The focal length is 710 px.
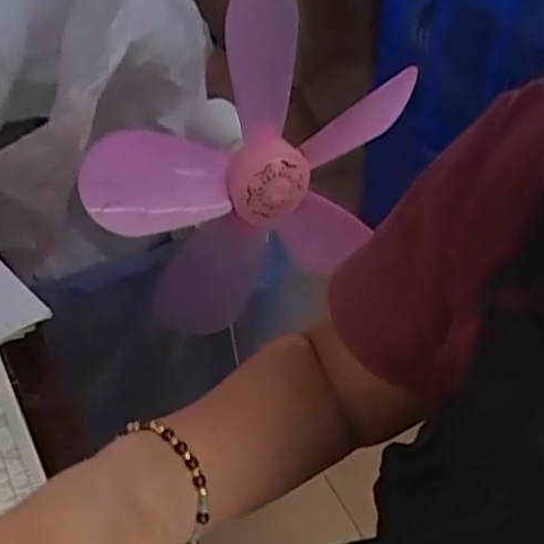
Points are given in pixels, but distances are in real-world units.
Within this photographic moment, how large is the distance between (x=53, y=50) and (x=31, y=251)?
0.187 meters

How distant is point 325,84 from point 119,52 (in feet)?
3.490

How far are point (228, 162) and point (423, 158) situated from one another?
28.48 inches

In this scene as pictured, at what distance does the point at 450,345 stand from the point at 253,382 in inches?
5.40

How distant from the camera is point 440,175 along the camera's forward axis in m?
0.297

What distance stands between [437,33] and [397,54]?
0.069 metres

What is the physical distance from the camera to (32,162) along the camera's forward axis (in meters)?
0.562

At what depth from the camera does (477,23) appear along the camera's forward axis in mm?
1110

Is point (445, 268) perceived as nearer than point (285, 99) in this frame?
Yes

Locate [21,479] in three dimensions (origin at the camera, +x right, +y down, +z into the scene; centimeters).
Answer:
(-13.8, 11.5, 38.8)

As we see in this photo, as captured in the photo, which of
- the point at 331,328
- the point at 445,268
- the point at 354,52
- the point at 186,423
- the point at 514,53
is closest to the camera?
the point at 445,268

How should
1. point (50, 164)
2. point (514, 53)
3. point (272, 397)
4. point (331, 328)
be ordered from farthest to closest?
point (514, 53) > point (50, 164) > point (331, 328) > point (272, 397)

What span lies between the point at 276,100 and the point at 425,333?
11.93 inches

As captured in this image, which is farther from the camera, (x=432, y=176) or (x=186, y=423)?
(x=186, y=423)

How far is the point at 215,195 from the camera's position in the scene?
1.784 feet

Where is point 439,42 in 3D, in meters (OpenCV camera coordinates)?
(0.259, -0.357, 1.119)

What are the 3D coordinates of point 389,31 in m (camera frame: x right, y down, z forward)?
(0.189, -0.387, 1.157)

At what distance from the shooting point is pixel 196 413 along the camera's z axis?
1.136 feet

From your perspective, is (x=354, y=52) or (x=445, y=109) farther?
(x=354, y=52)

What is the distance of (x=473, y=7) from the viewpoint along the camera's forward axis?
1.103m

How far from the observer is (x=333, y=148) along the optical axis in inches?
23.04

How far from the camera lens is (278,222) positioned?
0.600 metres

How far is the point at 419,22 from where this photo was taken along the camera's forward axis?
3.664 ft
